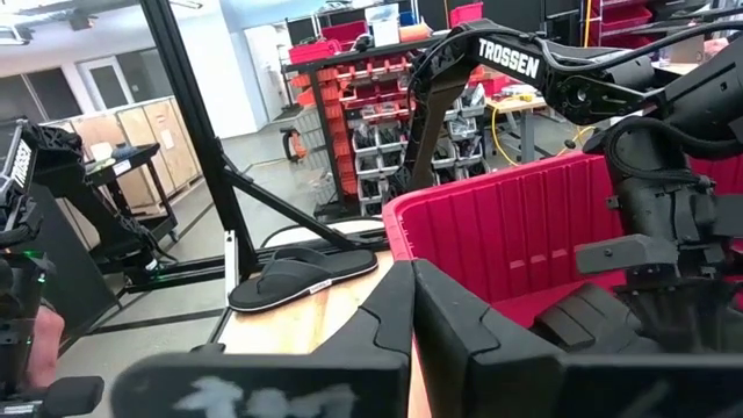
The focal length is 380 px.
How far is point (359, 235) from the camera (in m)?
0.81
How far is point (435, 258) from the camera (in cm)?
52.2
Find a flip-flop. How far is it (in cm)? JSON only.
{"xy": [303, 271], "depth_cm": 68.8}
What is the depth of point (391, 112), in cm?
224.3
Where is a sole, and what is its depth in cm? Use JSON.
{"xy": [329, 282], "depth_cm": 69.0}
